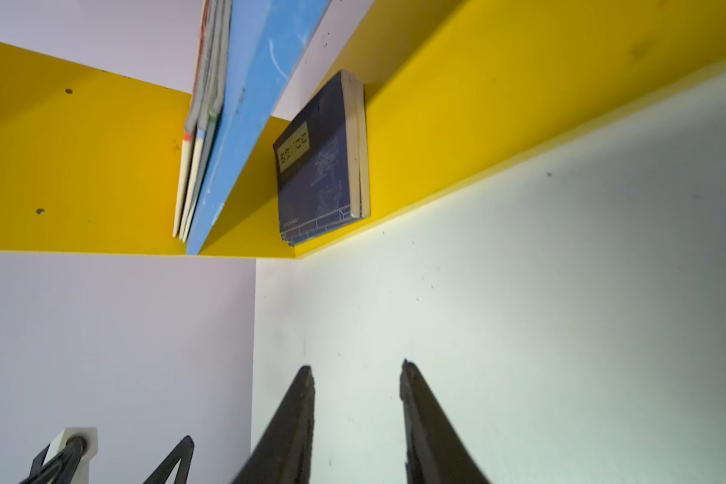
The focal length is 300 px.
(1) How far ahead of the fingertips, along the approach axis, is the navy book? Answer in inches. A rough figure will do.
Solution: 10
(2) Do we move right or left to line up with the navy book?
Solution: left
